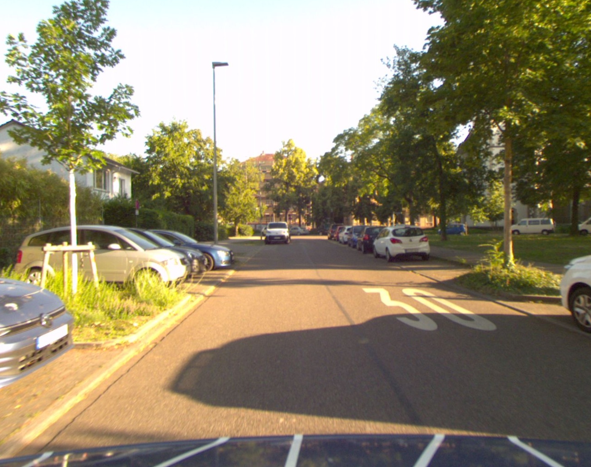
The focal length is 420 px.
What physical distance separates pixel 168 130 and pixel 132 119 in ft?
127

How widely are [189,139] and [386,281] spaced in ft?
128

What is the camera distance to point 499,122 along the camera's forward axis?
332 inches

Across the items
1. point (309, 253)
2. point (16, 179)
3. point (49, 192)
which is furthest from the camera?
point (309, 253)

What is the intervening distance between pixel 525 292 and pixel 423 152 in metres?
18.4

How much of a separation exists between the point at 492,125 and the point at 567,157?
861 inches

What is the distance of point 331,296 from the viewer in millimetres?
9573

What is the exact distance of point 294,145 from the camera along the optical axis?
7425 centimetres

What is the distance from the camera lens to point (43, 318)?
4368 millimetres

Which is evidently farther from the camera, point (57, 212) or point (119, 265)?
point (57, 212)

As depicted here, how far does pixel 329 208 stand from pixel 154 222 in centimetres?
4435

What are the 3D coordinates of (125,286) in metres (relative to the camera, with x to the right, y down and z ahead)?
(-3.70, 1.14, 9.18)

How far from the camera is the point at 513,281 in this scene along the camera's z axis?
30.3 ft

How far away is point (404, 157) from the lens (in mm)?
26629

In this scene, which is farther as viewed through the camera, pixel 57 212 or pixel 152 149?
pixel 152 149

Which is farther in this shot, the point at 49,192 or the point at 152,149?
the point at 152,149

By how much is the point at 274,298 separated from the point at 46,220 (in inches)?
411

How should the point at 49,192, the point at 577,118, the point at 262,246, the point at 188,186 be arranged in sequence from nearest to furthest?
the point at 577,118 → the point at 49,192 → the point at 262,246 → the point at 188,186

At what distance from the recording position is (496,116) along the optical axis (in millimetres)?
8291

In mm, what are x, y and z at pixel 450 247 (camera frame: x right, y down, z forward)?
(8444, 749, 22522)

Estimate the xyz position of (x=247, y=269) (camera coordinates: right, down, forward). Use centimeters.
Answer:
(-181, 137, 1587)

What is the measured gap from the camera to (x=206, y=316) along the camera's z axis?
7965 mm

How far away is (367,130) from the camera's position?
4135 centimetres
